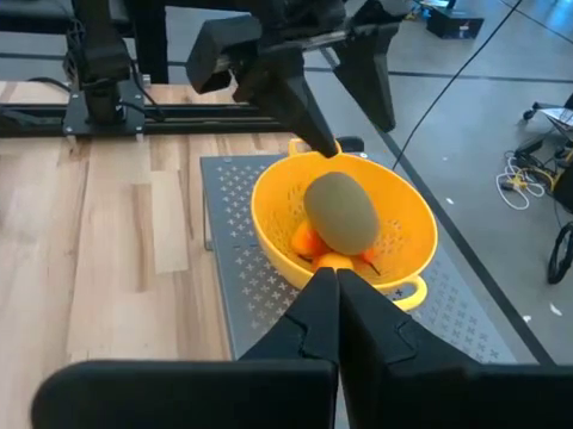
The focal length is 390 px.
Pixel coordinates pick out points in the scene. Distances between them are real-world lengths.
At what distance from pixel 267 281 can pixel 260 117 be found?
0.521 meters

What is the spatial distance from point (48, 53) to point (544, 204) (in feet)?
10.597

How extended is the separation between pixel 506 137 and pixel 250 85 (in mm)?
2955

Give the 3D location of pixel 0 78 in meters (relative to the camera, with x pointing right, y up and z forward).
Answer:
(-1.640, 0.785, 2.283)

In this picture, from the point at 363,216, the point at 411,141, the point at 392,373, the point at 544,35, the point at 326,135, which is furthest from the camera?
the point at 544,35

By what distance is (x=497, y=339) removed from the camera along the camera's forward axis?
0.329 metres

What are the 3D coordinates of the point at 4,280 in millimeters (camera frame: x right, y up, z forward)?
(-335, -79, 471)

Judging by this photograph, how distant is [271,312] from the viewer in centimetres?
31.9

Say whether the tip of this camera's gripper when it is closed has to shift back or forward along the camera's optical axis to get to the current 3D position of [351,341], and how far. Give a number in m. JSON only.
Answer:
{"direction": "back", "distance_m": 0.028}

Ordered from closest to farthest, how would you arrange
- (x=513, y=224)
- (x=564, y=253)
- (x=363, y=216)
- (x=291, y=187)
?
(x=363, y=216) → (x=291, y=187) → (x=564, y=253) → (x=513, y=224)

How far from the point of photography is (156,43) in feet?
3.209

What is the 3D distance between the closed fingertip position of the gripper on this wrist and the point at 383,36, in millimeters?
252

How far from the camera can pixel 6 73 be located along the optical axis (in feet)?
7.614

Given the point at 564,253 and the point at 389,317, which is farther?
the point at 564,253

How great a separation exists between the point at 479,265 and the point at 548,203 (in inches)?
32.40

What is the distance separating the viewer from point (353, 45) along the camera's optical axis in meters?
0.303

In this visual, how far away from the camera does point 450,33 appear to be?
158.50 inches

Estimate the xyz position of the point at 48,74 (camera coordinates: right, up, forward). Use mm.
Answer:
(-1431, 843, 2379)

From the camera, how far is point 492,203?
2132 mm

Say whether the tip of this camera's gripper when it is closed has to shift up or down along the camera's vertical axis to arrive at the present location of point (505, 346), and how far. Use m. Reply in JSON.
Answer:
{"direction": "down", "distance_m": 0.095}

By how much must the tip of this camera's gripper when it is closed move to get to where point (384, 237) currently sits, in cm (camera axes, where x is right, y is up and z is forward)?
(7.7, -0.3, 25.0)

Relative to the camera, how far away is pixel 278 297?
1.086 ft

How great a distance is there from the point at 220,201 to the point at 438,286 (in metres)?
0.232

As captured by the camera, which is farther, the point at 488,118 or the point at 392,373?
the point at 488,118

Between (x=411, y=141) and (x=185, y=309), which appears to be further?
(x=411, y=141)

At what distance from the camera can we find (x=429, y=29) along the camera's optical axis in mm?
4144

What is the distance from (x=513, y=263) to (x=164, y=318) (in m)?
1.840
